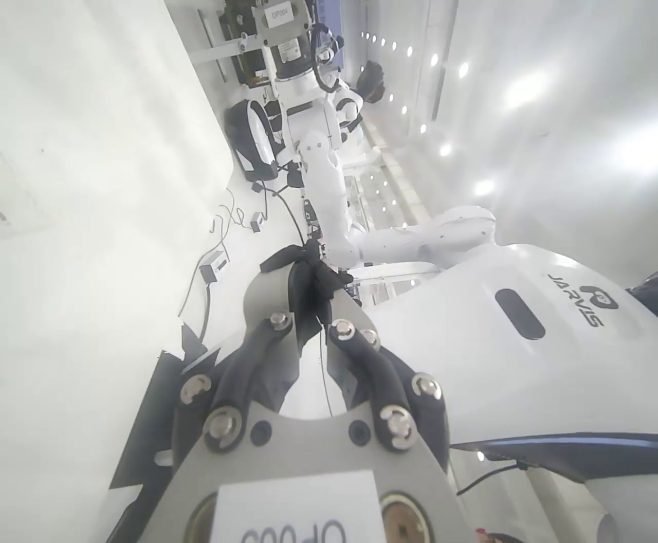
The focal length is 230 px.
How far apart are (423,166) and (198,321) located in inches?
244.69

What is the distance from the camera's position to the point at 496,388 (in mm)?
266

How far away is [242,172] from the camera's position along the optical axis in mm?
2456

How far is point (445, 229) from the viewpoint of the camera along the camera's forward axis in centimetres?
47.9

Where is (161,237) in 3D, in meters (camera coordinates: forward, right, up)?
(0.354, -0.240, 0.049)

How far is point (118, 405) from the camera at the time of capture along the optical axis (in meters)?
0.26

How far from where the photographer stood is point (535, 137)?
344.3cm

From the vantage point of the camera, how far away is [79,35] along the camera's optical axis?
0.899 feet

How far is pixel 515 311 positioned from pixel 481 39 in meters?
5.88

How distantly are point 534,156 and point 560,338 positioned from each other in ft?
15.86

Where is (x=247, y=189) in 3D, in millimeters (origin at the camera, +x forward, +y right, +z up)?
(2522, -766, 883)

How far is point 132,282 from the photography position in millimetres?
295

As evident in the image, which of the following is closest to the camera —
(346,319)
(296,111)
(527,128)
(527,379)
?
(346,319)

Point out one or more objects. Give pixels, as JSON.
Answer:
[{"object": "zip tie", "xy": [323, 360]}]

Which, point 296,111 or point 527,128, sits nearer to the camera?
point 296,111

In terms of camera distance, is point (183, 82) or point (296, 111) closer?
point (296, 111)

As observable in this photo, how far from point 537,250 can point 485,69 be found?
18.248 feet

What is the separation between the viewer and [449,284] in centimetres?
36.7
